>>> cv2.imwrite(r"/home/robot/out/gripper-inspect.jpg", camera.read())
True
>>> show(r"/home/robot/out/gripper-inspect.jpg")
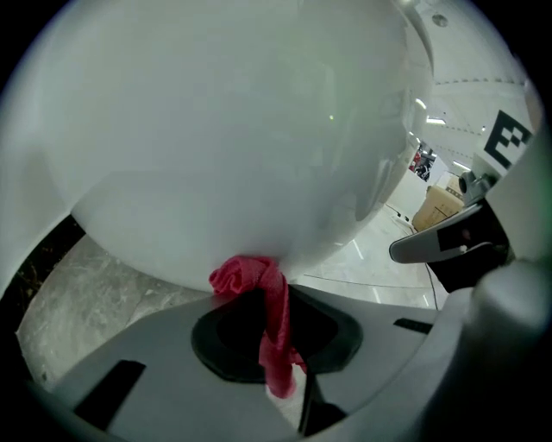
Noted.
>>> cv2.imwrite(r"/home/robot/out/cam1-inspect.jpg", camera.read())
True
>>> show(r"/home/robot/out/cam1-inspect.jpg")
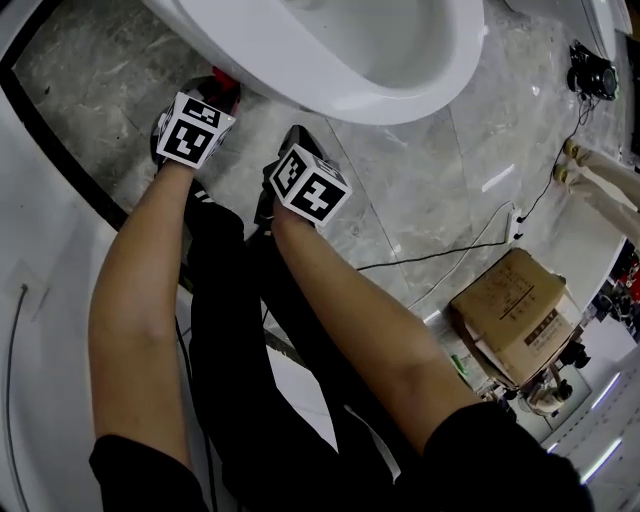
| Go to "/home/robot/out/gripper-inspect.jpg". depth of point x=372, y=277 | 36.6 cm |
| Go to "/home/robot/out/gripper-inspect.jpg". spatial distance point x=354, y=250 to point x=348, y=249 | 2.6 cm |
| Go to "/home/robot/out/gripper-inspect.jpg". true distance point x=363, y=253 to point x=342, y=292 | 23.7 cm |
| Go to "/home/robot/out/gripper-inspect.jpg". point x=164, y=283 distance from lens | 21.9 cm |
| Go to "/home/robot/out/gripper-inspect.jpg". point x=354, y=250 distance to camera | 45.0 cm |
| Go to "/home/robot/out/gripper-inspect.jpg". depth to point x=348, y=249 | 44.8 cm |
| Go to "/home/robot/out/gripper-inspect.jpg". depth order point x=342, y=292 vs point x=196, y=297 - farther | Point x=342, y=292 |
